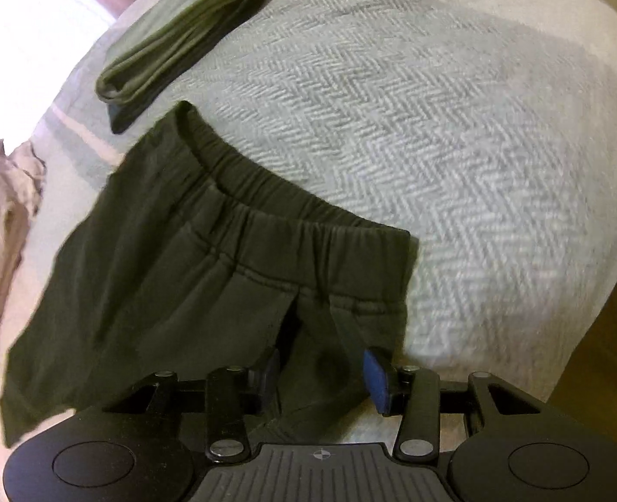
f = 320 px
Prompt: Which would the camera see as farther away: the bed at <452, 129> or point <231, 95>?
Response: Point <231, 95>.

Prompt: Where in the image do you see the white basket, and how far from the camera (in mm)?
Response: Not visible.

